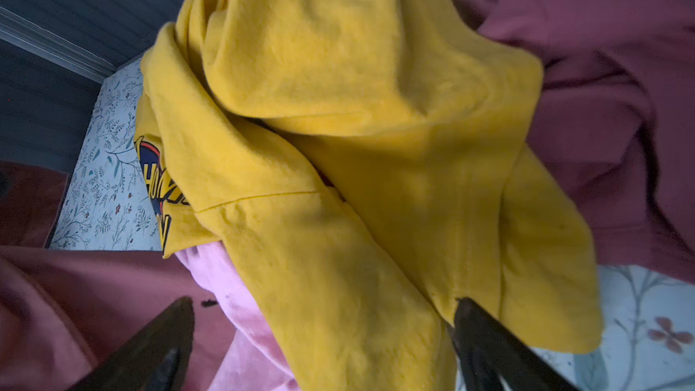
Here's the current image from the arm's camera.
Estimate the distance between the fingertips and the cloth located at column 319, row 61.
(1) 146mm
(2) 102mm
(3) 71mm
(2) 102mm
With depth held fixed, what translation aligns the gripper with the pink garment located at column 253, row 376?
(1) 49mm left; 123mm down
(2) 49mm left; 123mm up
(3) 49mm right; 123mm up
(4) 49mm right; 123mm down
(1) 49mm left; 123mm down
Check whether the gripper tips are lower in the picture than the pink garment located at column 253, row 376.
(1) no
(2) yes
(1) no
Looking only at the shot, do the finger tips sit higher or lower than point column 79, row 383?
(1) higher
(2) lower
(1) higher
